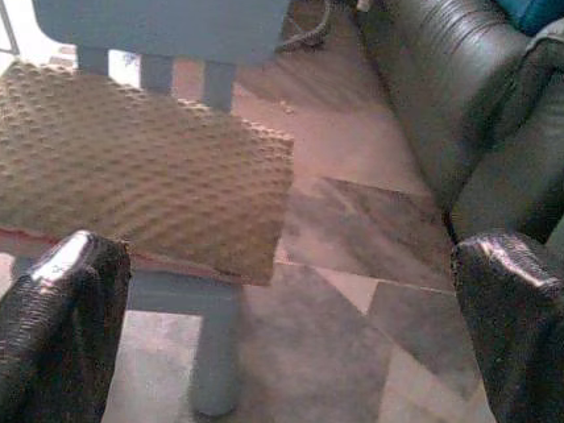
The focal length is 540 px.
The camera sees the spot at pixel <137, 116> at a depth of 68.9 cm.
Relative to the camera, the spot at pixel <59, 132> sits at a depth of 64.1 cm.
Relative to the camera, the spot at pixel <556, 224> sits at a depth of 90.2 cm.
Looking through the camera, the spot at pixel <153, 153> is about 64.4 cm away.
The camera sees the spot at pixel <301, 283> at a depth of 106.9 cm.
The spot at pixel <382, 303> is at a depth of 107.2 cm.
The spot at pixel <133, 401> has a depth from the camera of 84.1 cm.
